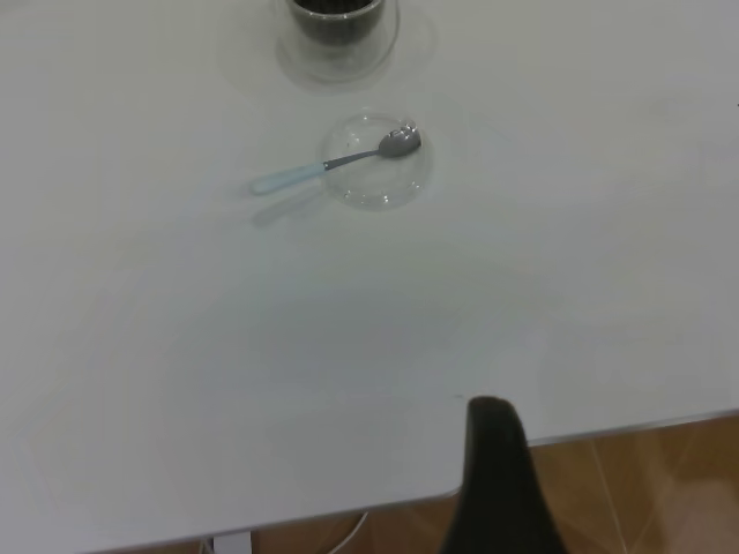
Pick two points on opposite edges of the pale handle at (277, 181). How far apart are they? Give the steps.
Actual size ≈ 6.1 cm
Edges: (249, 189), (325, 168)
Size in the image = sqrt((325 - 249)^2 + (189 - 168)^2) = 79 px
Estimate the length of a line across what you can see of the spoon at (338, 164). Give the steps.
Actual size ≈ 13.6 cm
Edges: (261, 195), (419, 133)
Size in the image = sqrt((419 - 261)^2 + (195 - 133)^2) = 170 px
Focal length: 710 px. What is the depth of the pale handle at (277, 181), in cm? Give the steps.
Depth = focal length * actual size / size in the image = 710 * 6.1 / 79 = 54.8 cm
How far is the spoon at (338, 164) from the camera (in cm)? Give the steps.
Depth = focal length * actual size / size in the image = 710 * 13.6 / 170 = 56.8 cm
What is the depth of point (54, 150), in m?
0.566
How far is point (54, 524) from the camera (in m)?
0.446
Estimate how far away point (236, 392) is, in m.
0.482
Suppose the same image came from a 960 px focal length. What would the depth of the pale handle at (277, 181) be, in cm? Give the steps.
Depth = focal length * actual size / size in the image = 960 * 6.1 / 79 = 74.1 cm
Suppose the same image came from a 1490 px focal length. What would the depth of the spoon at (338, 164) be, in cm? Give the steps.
Depth = focal length * actual size / size in the image = 1490 * 13.6 / 170 = 119.2 cm
